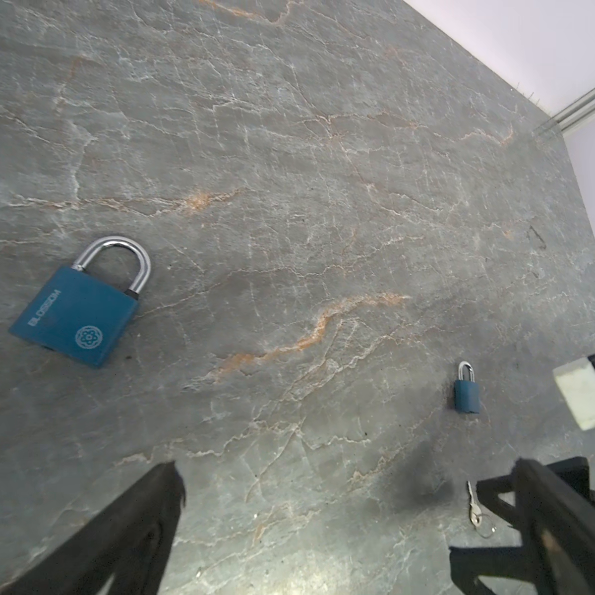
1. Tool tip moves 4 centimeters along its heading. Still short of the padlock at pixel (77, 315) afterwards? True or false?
True.
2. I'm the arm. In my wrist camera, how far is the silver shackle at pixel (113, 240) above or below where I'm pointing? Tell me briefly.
3.1 centimeters up.
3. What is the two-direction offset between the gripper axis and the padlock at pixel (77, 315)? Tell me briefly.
12.1 centimeters to the left and 0.9 centimeters up should do it.
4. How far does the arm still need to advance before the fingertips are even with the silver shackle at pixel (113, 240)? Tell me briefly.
That'd be 11.1 centimeters.
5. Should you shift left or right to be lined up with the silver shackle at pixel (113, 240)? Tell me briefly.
Hmm, left.
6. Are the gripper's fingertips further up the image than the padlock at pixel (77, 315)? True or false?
False.
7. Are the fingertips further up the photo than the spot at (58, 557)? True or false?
True.
